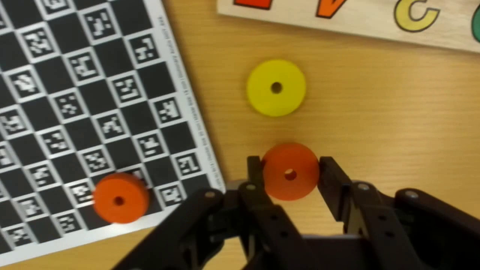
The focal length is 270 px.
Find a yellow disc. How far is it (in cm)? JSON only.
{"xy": [275, 83], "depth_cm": 17.5}
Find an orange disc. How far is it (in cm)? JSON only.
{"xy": [120, 194], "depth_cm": 18.8}
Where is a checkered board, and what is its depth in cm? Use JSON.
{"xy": [100, 118], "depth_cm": 18.1}
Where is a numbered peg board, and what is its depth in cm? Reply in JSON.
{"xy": [434, 23], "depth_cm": 15.6}
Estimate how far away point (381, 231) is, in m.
0.089
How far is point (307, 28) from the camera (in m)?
0.170
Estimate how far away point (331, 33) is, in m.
0.171
